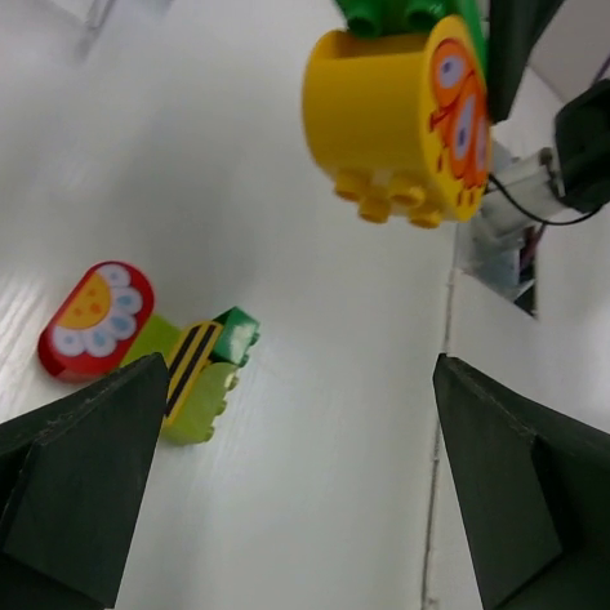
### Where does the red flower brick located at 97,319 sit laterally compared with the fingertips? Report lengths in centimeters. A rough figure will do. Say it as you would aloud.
ten centimetres left

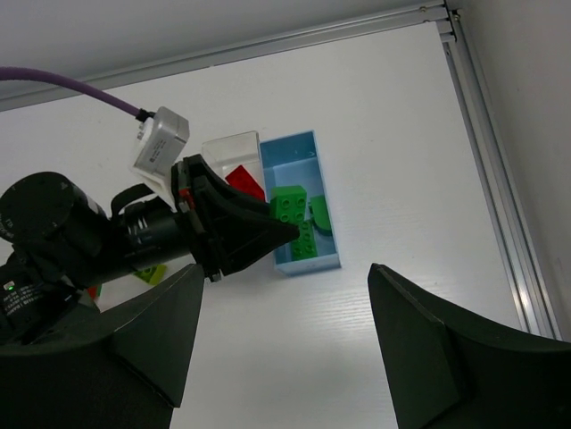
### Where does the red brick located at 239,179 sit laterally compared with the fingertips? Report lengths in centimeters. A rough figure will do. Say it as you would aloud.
seven centimetres left

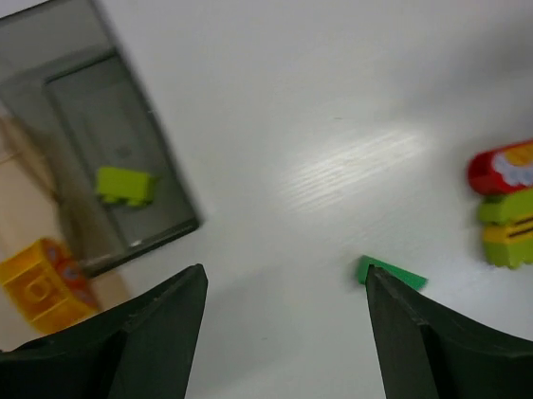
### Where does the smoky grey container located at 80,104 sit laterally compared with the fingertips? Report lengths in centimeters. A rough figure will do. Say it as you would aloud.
sixteen centimetres left

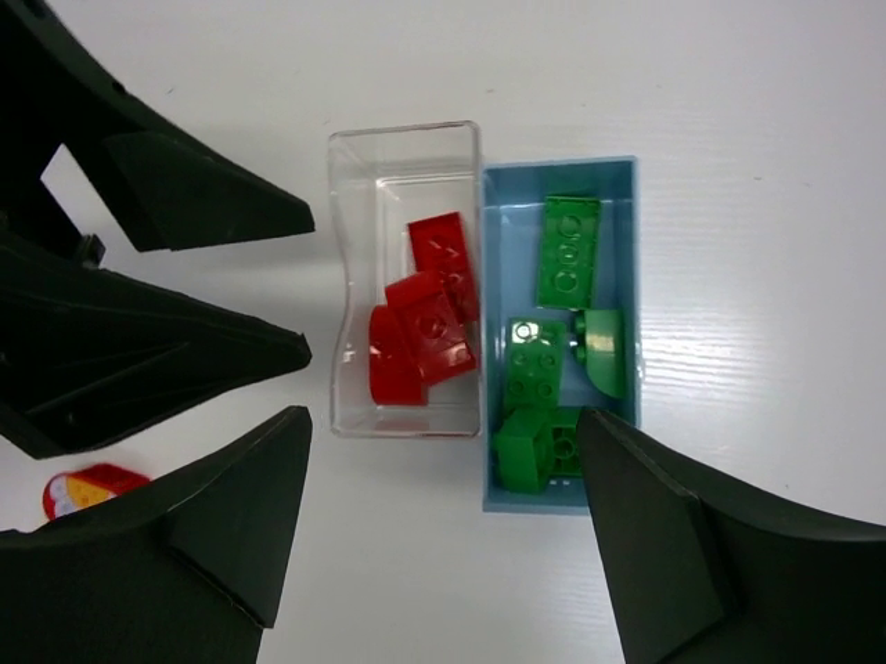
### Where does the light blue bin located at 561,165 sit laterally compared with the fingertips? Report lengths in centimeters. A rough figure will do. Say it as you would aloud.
six centimetres right

